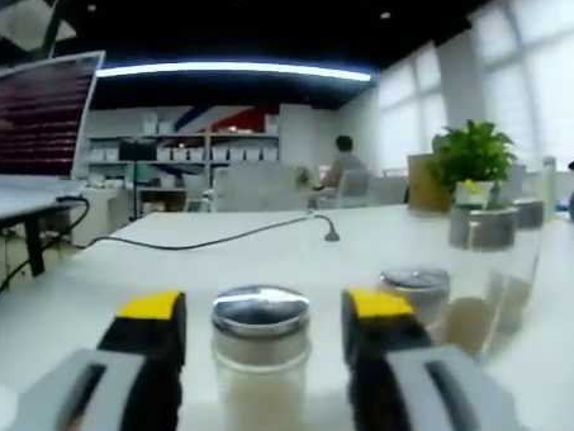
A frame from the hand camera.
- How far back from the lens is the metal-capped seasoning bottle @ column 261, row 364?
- 10 cm
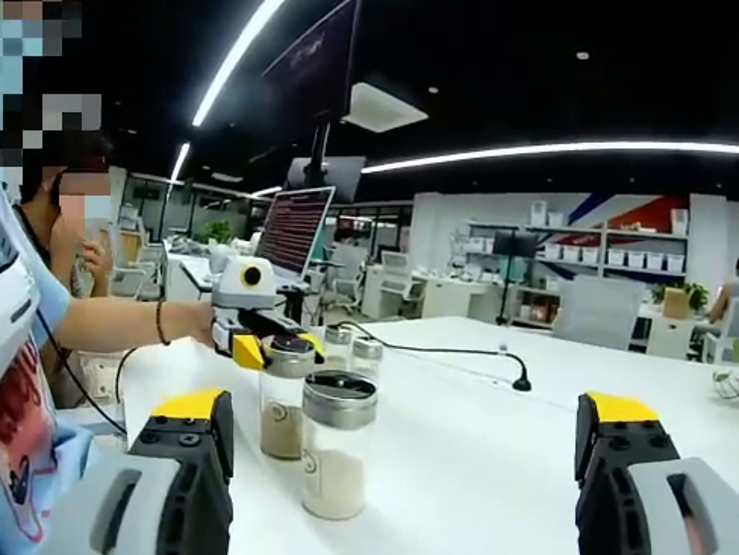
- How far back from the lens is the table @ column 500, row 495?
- 25 cm
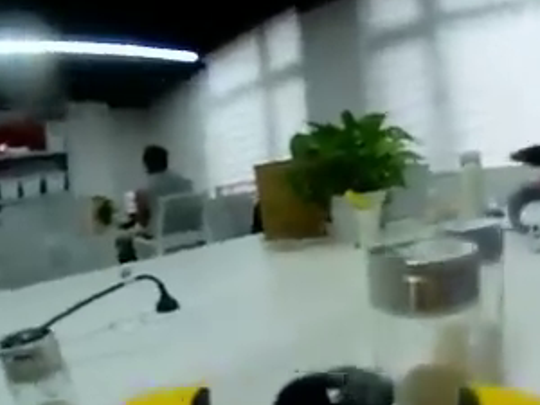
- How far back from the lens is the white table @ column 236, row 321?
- 48 cm
